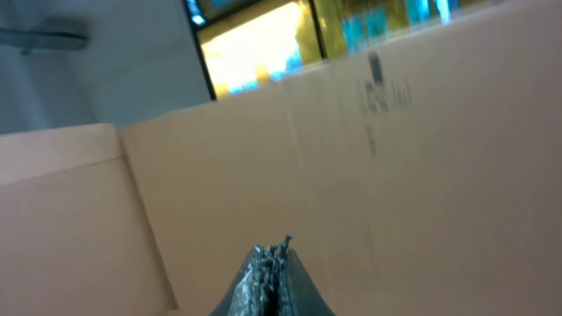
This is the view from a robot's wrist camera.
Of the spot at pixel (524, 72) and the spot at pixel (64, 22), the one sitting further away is the spot at pixel (64, 22).
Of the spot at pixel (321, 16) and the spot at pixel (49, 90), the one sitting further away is the spot at pixel (49, 90).
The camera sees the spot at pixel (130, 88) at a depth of 3.27m.
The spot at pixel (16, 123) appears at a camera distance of 3.10m.
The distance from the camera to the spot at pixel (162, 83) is 3.06m.
